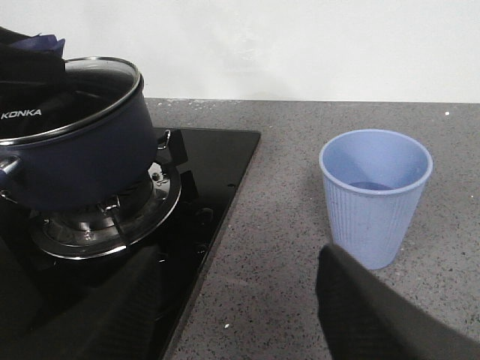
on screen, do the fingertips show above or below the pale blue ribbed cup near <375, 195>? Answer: In the frame, the fingertips are below the pale blue ribbed cup near <375, 195>.
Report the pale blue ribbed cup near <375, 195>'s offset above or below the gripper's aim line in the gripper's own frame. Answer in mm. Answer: Go 37 millimetres down.
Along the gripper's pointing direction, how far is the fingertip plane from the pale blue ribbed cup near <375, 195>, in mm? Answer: Still 142 millimetres.
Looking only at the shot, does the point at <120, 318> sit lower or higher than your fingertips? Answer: The point at <120, 318> is lower in the shot.
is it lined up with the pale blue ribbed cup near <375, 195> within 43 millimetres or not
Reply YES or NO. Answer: NO
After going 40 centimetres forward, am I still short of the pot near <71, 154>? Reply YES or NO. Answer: NO
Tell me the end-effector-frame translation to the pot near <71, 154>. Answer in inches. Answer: You'd move 5.7 inches left, 1.0 inches down and 7.8 inches forward.
